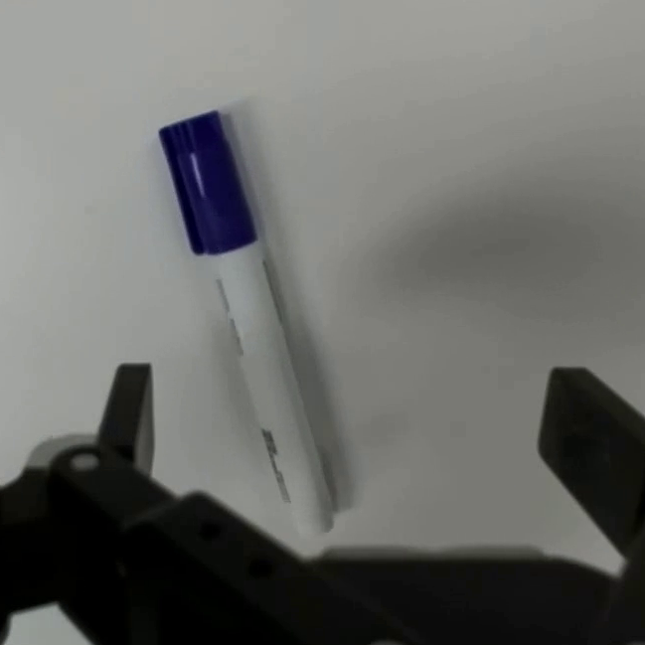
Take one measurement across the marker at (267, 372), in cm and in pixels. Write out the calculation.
Real span: about 13.2 cm
Opposite edges: (184, 120), (321, 532)
Apparent span = sqrt((321 - 184)^2 + (532 - 120)^2) = 434 px
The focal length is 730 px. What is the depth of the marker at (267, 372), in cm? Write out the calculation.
Distance = focal length * real span / apparent span = 730 * 13.2 / 434 = 22.2 cm
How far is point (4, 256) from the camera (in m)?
0.229
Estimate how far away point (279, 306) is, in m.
0.220
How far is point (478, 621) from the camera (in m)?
0.085
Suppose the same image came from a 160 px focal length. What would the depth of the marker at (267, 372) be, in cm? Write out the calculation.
Distance = focal length * real span / apparent span = 160 * 13.2 / 434 = 4.9 cm
